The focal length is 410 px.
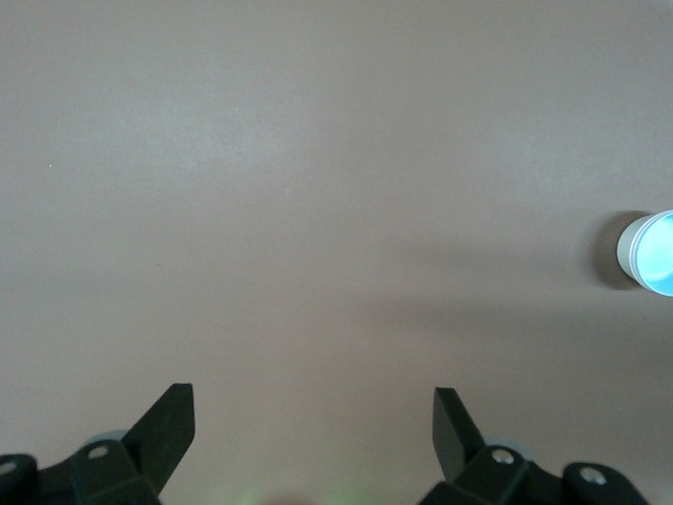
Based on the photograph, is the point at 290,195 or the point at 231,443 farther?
the point at 231,443

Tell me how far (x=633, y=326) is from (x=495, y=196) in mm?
301

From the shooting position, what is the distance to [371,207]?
0.605m

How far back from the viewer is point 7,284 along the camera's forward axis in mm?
629

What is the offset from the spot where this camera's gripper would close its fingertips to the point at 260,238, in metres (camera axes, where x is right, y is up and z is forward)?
(-0.109, 0.090, 0.450)

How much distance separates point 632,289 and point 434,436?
0.626 m

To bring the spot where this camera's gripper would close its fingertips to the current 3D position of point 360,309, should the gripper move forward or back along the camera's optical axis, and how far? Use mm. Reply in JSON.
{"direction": "forward", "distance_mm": 466}

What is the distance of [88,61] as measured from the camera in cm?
57.1

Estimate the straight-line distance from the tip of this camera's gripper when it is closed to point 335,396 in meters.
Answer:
0.514

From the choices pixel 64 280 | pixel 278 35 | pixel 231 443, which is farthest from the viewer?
pixel 231 443

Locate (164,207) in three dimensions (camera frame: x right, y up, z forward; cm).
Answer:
(-26.2, 7.4, 60.7)

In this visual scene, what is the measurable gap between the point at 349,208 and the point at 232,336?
0.270 metres

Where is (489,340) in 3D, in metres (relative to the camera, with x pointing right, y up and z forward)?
(0.234, -0.130, 0.635)

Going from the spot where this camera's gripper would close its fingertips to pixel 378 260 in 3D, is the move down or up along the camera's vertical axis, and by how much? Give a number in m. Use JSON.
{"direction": "up", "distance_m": 0.057}

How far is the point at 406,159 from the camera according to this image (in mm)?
593

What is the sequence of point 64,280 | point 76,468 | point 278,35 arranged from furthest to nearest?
point 64,280 → point 278,35 → point 76,468

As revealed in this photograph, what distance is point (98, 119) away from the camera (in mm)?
585

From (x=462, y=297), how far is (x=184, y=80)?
1.694ft

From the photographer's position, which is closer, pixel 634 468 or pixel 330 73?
pixel 330 73

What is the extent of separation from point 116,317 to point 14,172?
259 mm

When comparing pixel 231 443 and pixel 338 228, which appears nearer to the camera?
pixel 338 228

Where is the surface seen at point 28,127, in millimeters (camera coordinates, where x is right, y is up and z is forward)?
(-452, 188, 588)

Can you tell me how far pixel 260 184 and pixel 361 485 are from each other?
20.45 inches

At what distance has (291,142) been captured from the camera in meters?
0.590

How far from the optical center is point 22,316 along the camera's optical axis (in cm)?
63.8

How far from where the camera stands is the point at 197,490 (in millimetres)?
689

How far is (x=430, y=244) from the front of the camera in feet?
2.012
